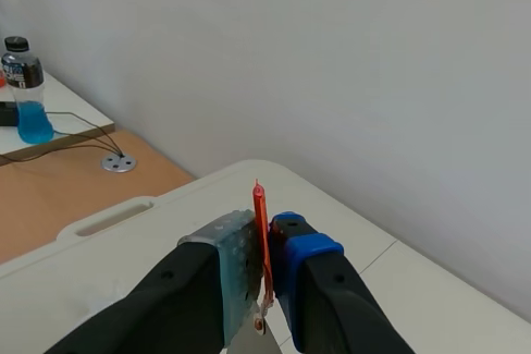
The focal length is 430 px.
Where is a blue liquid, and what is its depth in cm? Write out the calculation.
Pixel: (35, 129)
Edges: (34, 101), (36, 142)
Size in pixels = √((36 - 34)² + (142 - 101)²) = 41 px
Physical size ≈ 9.1 cm
Depth = focal length · physical size / size in pixels = 430 · 9.1 / 41 = 95.4 cm
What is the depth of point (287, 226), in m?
0.117
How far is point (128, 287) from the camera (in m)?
0.470
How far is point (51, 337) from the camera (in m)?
0.407
